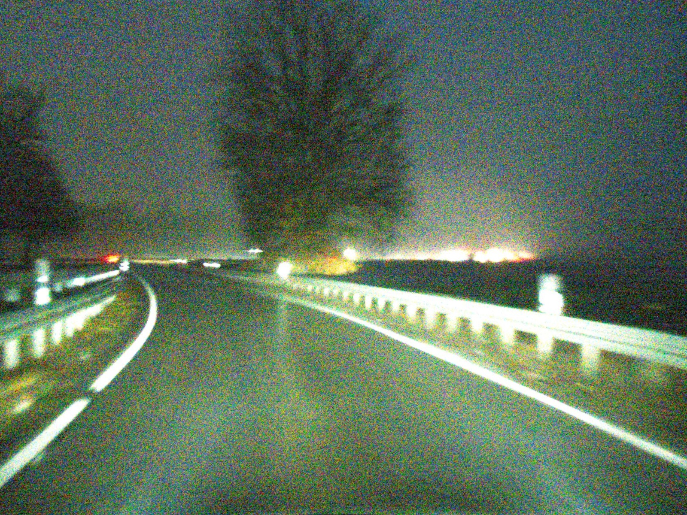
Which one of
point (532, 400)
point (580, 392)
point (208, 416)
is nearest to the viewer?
point (208, 416)

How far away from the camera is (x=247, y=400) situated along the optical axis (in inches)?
298

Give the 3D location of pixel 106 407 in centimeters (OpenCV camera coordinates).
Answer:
(-248, 149, 722)

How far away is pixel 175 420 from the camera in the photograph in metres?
6.65

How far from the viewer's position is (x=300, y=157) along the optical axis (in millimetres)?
34139

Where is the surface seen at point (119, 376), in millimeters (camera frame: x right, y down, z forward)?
(-2988, 1514, 9230)

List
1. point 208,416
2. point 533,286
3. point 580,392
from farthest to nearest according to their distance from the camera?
point 533,286 → point 580,392 → point 208,416

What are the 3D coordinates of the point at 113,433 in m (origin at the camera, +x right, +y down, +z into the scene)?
(-2.06, 1.51, 6.23)

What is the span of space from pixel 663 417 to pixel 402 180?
2896 cm

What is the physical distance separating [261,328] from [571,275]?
718 centimetres

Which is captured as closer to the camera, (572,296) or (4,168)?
(572,296)

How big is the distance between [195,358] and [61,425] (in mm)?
4293

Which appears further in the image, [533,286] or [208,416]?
[533,286]

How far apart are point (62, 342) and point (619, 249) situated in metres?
10.5

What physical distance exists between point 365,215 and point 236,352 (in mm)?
19968

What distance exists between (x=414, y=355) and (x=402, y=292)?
637cm

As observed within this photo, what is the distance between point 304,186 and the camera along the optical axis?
34872 millimetres

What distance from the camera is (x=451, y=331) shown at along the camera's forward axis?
14119mm

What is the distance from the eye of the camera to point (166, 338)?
529 inches

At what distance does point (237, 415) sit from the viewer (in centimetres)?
680

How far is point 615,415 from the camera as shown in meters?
6.68

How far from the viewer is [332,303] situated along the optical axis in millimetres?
22519

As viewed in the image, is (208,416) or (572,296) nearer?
(208,416)
